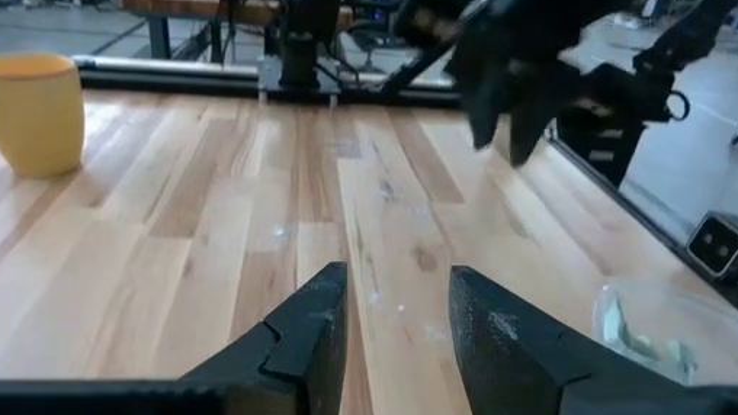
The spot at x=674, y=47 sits 72.4 centimetres from the camera.
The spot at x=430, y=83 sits 78.4 centimetres from the camera.
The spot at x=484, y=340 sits 8.5 centimetres from the camera.
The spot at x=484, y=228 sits 45.8 centimetres from the camera.
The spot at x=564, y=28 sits 32.2 centimetres from the camera.
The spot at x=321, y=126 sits 64.6 centimetres from the camera.
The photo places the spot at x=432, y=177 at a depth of 54.3 centimetres.
